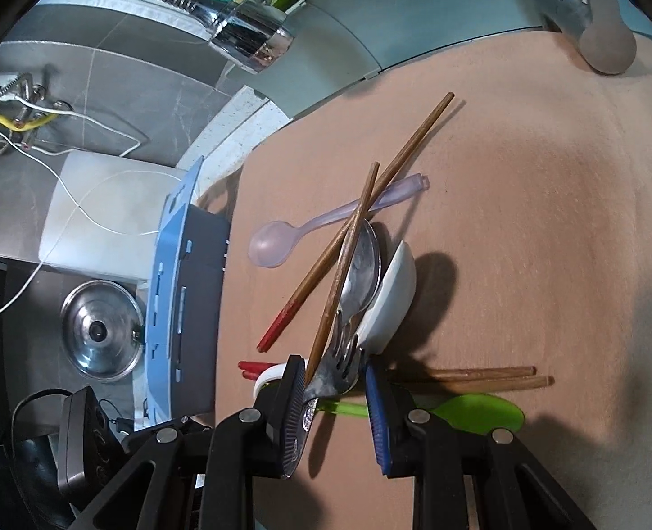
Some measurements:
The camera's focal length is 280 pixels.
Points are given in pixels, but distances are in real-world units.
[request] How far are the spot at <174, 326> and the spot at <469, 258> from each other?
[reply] 27.7 centimeters
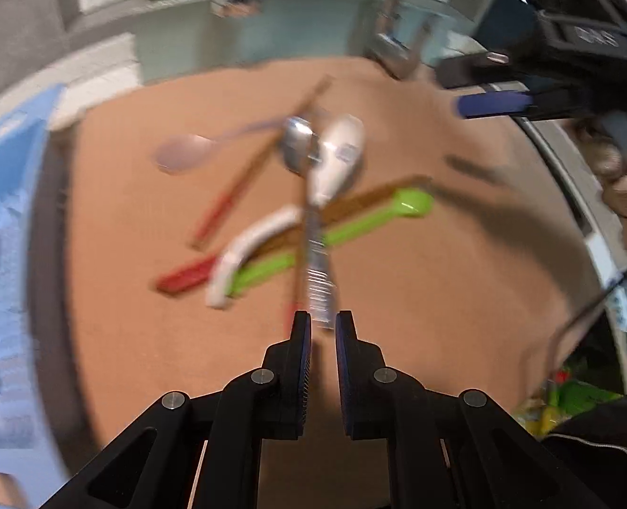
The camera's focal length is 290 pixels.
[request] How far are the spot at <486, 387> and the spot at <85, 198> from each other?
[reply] 35.0 centimeters
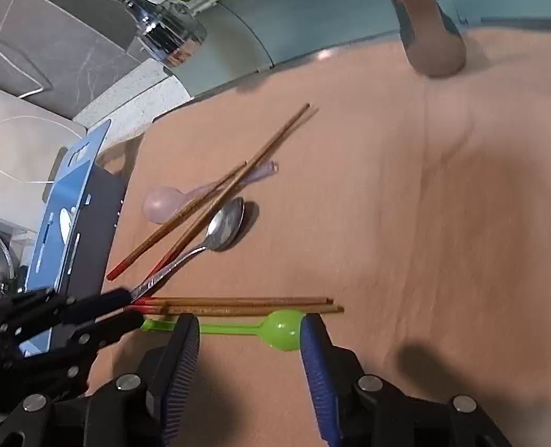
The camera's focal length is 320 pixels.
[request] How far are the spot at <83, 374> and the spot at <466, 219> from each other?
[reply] 24.4 centimeters
